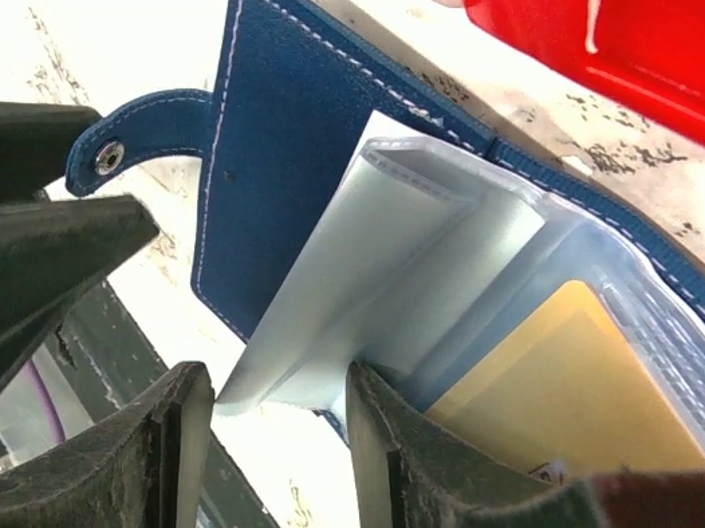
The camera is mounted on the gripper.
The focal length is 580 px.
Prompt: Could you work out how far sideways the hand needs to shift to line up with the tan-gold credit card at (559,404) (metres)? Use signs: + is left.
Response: -0.048

